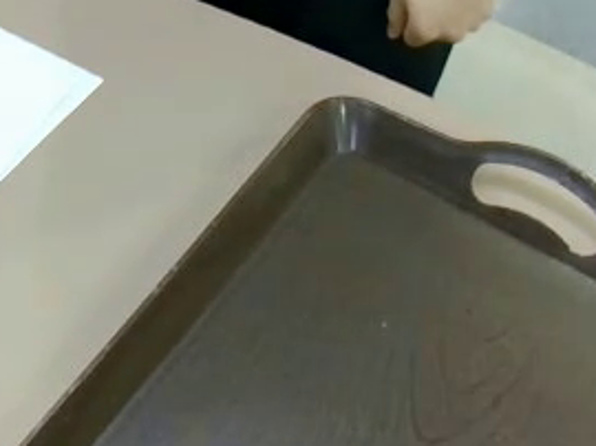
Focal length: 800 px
distance camera pixel <343, 67>
(Unit: cm) Leave out the unit.
52.9

camera to pixel <230, 440> distance pls
(Unit: cm) Leave out the unit.
38.4

Estimate the distance between the camera and pixel <91, 230>. (Unit: cm) Leave out the unit.
46.2

How far from pixel <67, 208> is pixel <142, 45> (cm)? Leave out the unit.
14.5

Give me the depth of pixel <142, 45>. (Unit: cm) Leave out the unit.
54.9

Find which of pixel <299, 29> and pixel <67, 208> lies farther from the camera.
pixel <299, 29>

Estimate how far from the lens pixel <546, 76> is. (Unit: cm) Leave out the unit.
178.7

Length of the straight line joining pixel <343, 67> and pixel <230, 440> (cm)? Leave out the unit.
26.4

